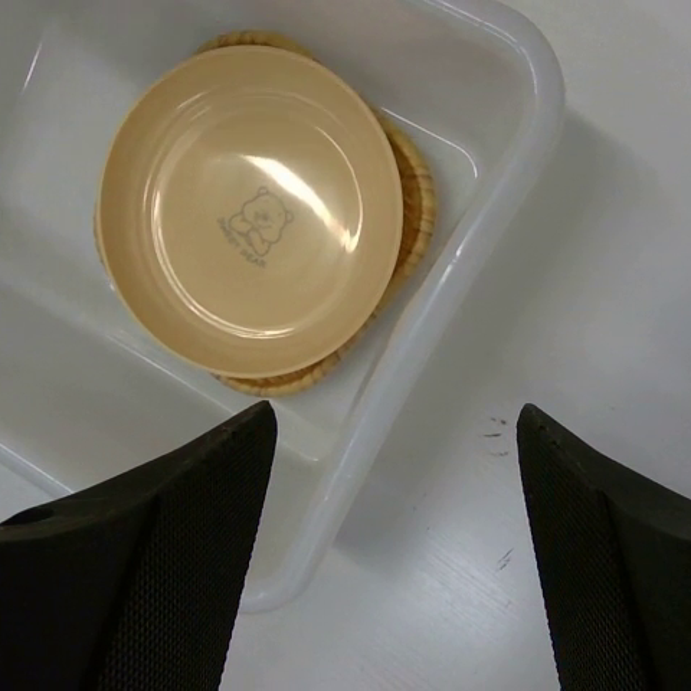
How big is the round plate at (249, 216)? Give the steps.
Physical size ≈ 19.3 cm
Edge pixels: (141, 322), (361, 101)
Size in pixels = √((361 - 141)² + (322 - 101)²) = 312 px
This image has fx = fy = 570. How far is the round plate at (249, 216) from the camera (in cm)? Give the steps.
Depth = focal length · physical size / size in pixels = 570 · 19.3 / 312 = 35.3 cm
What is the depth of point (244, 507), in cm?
12.2
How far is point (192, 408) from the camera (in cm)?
39.4
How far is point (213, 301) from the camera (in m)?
0.363
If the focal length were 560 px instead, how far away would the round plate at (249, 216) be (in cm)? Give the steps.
Depth = focal length · physical size / size in pixels = 560 · 19.3 / 312 = 34.6 cm
